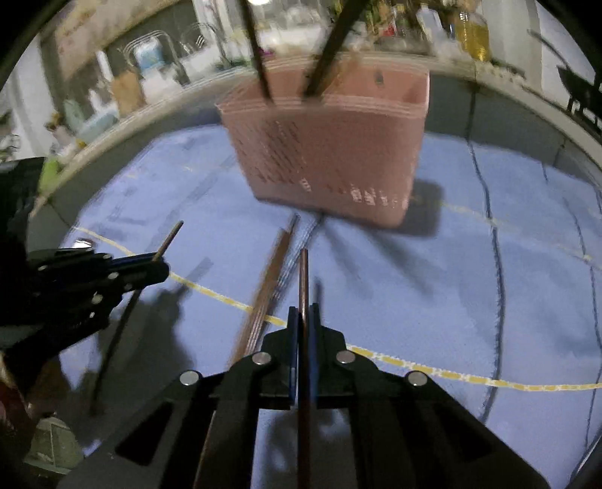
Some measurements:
I'd like the distance from the camera to the surface at (228,407). A rough figure will do. Reply in plain English. 5 cm.
From the camera, how far is the surface at (295,427)? A rough figure will do. Reply in plain English. Maybe 11 cm.
What depth would a depth sensor at the camera report for the surface at (138,177)? A rough figure will do. Reply in plain English. Its depth is about 34 cm.
what's the real distance the surface at (281,359) to the surface at (228,407)
A rough figure will do. Reply in plain English. I get 3 cm.
Of the surface at (281,359) and the surface at (245,245), which one is farther from the camera? Reply in plain English. The more distant is the surface at (245,245).
How far apart, point to point, are the surface at (378,252) and the surface at (138,177)? A rough figure will do. Reply in plain English. That's roughly 44 cm.
